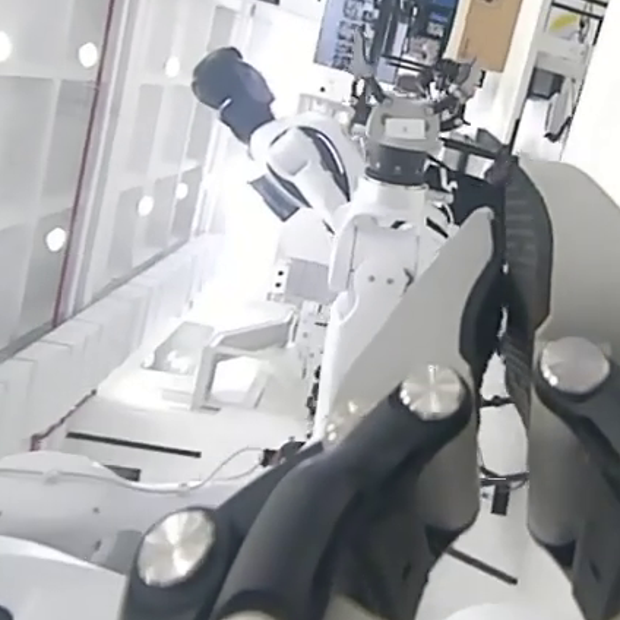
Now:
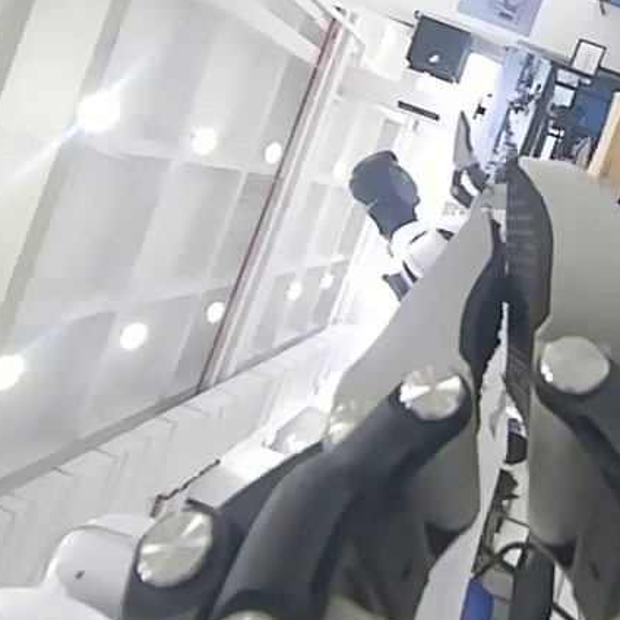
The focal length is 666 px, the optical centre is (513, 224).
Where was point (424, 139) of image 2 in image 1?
[266, 26]
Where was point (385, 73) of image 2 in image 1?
out of view
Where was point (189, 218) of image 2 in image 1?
out of view
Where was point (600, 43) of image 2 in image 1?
out of view
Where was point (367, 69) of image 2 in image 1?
out of view
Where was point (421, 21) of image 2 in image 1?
out of view
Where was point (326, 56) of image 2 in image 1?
out of view
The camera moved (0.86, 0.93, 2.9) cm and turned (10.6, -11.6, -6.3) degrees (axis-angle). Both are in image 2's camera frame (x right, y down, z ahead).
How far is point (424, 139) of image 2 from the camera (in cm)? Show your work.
Match in image 1: (266, 26)
Lens distortion: small
Without the rotation = (266, 26) rotated by (-10.6, 11.6, 6.3) degrees = (431, 144)
Parallax in x = 431 - 424 = 7 px, too small to triangulate
Depth ≈ 577.8 cm
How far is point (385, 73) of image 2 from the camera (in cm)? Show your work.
Match in image 1: out of view, so can't triangulate
Depth ≈ 584.1 cm
